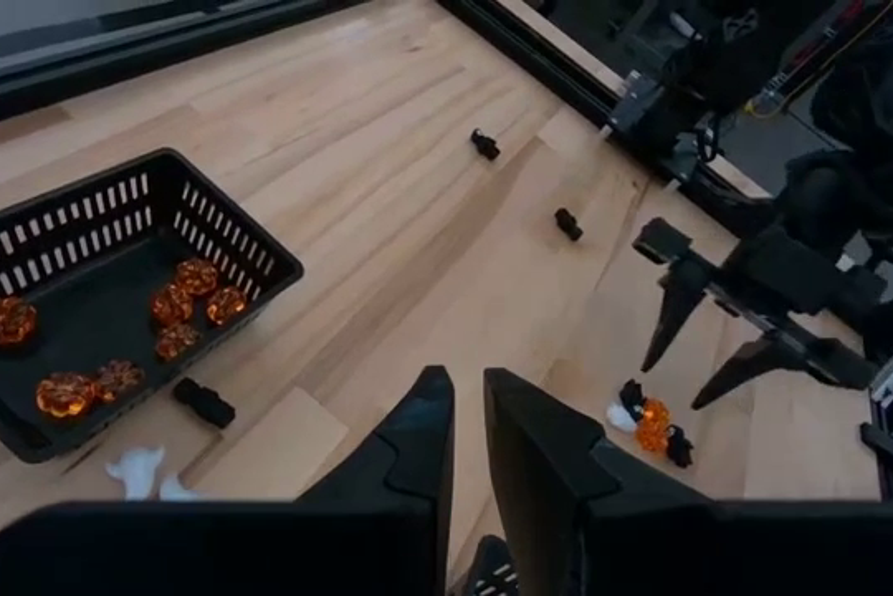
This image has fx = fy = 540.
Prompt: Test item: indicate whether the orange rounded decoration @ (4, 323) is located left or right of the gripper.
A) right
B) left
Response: B

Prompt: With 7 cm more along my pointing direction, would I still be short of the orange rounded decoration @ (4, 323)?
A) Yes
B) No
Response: A

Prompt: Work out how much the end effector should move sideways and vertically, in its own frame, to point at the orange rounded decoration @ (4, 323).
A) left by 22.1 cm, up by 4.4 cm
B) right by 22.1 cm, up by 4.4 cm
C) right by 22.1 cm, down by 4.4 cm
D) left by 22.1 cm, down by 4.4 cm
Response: D

